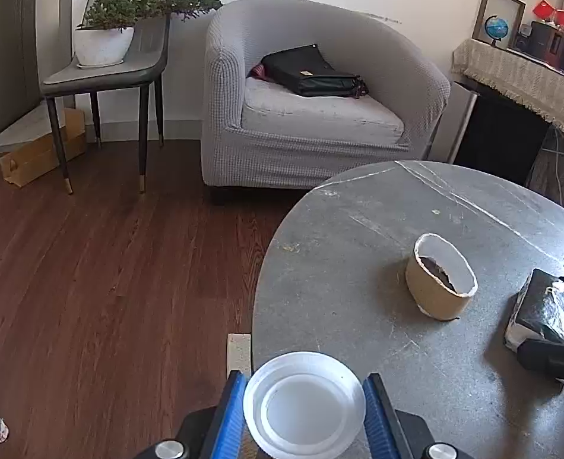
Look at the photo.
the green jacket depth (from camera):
no green jacket visible
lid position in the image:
(304, 408)
